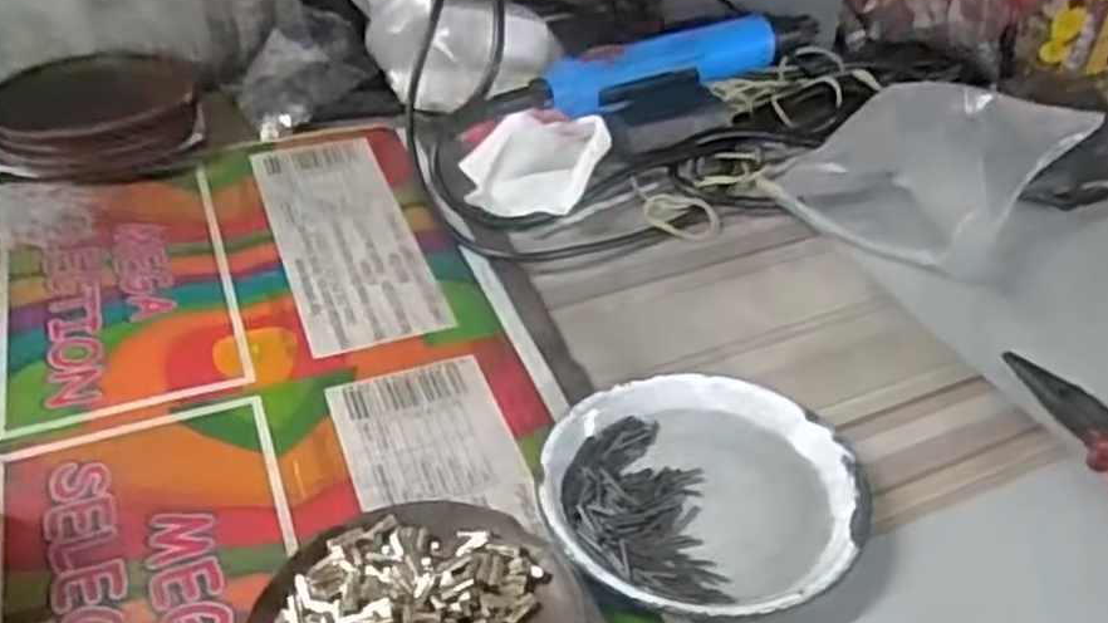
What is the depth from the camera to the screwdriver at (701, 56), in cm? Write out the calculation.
Opposite edges: (549, 94), (817, 25)
Actual span across the line of sight ~ 17.8 cm
Apparent span = sqrt((817 - 549)**2 + (94 - 25)**2) = 277 px
Focal length ~ 970 px
Depth = focal length * actual span / apparent span = 970 * 17.8 / 277 = 62.3 cm
